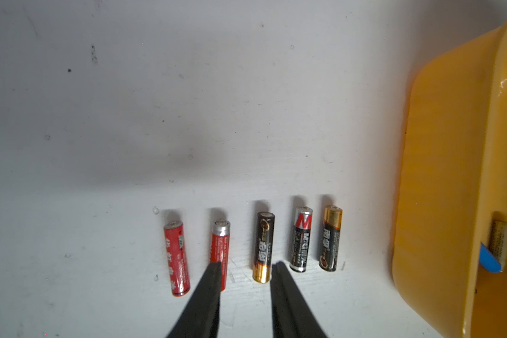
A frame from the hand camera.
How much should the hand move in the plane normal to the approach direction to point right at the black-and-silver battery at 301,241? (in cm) To line the gripper up with the black-and-silver battery at 301,241 in its own frame, it should move 4.2 centimetres to the right and 3.9 centimetres down.
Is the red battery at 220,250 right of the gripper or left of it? It's left for the red battery at 220,250.
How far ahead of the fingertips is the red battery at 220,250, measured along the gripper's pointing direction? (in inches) Estimated 1.5 inches.
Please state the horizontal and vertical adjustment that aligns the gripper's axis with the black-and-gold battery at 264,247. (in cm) Aligning the claw with the black-and-gold battery at 264,247 in the gripper frame takes 1.2 centimetres to the right and 3.7 centimetres down.
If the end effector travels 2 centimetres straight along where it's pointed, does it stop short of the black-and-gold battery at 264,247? Yes.
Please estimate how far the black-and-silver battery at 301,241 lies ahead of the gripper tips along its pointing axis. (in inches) Approximately 2.0 inches.
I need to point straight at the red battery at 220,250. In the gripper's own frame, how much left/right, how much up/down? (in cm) In the gripper's frame, pointing the fingers straight at the red battery at 220,250 calls for a shift of 2.1 centimetres to the left and 3.5 centimetres down.
